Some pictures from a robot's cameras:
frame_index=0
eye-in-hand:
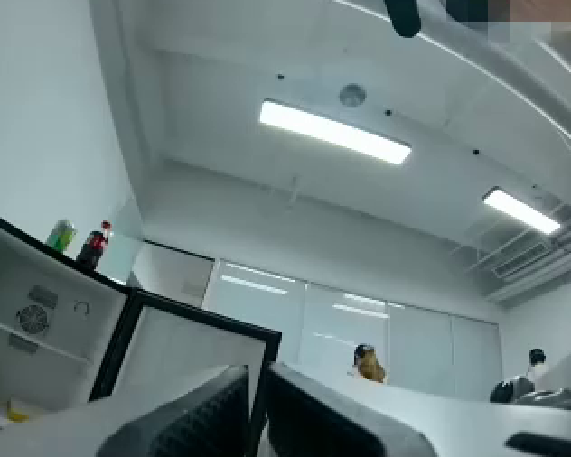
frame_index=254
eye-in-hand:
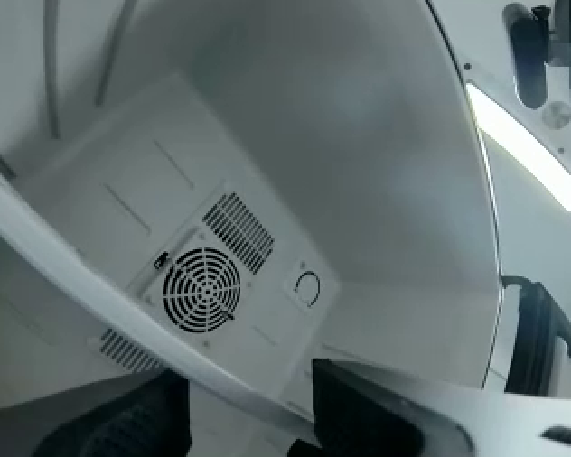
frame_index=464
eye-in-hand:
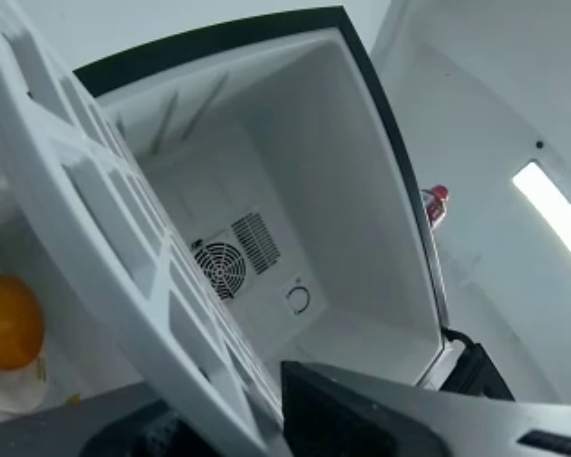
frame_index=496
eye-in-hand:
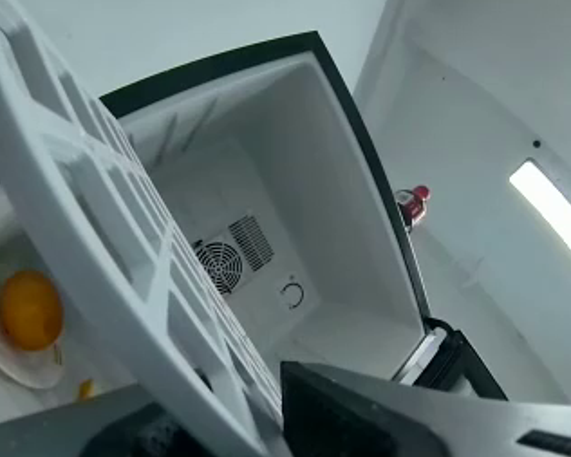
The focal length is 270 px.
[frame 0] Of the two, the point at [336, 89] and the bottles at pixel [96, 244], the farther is the point at [336, 89].
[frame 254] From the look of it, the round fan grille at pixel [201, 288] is 0.23 m from the camera.
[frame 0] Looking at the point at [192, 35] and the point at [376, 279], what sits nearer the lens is the point at [192, 35].
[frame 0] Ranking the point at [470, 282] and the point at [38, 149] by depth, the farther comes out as the point at [470, 282].
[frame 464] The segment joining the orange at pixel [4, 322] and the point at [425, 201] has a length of 0.48 m.
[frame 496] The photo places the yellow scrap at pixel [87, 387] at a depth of 0.25 m.
